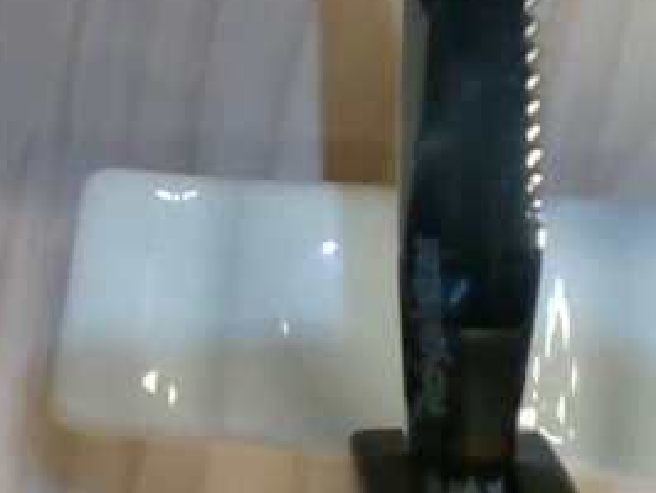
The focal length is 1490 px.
Q: distance from camera to point (x=18, y=186)? Use centimetres.
A: approx. 25.8 cm
Q: Let me know the depth of point (x=250, y=346). Use centimetres.
A: approx. 23.2 cm
Q: Has point (x=432, y=427) got more than 12 cm of space between it and the camera? Answer yes or no.
A: yes
Q: If you stretched a string from point (x=18, y=186) straight to point (x=265, y=257), how long would it be? Use centimetres.
A: approx. 5.2 cm
